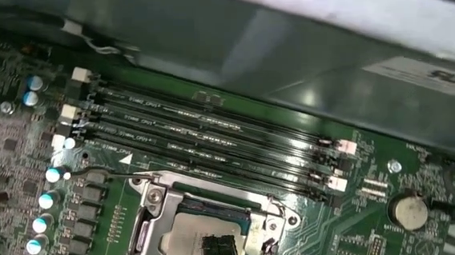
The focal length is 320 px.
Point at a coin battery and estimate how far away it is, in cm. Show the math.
Position in the image: (408, 209)
Edges: (391, 213), (428, 213)
Apparent span = 428 - 391 = 37 px
Physical span: about 2.2 cm
Distance from the camera = focal length * physical span / apparent span = 320 * 2.2 / 37 = 19.0 cm
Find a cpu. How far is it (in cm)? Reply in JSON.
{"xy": [183, 241], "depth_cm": 17.6}
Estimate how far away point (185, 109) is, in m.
0.182
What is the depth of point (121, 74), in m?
0.181
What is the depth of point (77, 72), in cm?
16.4
